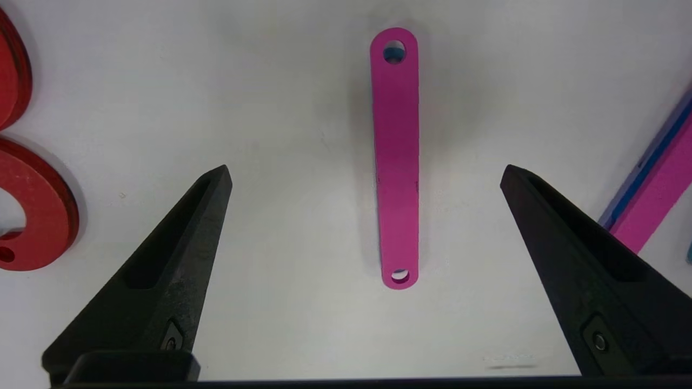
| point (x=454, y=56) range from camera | 6.0 inches |
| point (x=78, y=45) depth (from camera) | 5.8 inches |
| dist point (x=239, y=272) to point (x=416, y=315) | 4.3 inches |
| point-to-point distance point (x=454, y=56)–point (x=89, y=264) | 8.5 inches |
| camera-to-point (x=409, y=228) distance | 7.0 inches |
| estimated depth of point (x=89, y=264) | 7.5 inches |
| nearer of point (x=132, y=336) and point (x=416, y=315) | point (x=132, y=336) |
